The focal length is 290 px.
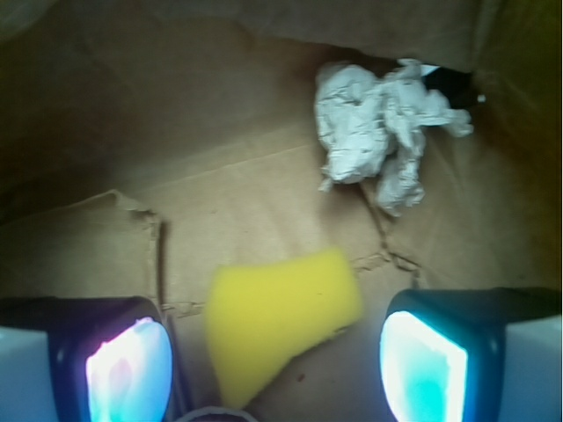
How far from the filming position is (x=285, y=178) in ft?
0.465

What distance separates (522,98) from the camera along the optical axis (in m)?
0.101

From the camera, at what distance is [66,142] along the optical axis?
12.1 cm

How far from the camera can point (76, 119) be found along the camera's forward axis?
0.116m

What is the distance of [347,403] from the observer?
0.112m

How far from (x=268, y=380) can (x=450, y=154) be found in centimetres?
13.9

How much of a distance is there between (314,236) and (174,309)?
2.70 inches

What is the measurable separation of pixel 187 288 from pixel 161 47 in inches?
3.82

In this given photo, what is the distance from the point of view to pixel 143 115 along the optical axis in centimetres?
12.8

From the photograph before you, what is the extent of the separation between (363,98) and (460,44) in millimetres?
38

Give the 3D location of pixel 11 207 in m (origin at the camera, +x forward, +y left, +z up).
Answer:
(0.125, 0.119, 0.003)

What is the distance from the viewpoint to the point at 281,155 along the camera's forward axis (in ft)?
0.477

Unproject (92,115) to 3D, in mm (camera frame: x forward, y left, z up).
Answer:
(118, 73, 42)

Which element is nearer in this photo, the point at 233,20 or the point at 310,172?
the point at 233,20

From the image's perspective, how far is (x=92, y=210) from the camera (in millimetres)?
131

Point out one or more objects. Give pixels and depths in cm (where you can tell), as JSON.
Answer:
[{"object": "white paper", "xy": [378, 132], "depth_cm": 10.8}, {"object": "yellow sponge", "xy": [277, 317]}]

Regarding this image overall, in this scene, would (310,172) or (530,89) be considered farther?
(310,172)
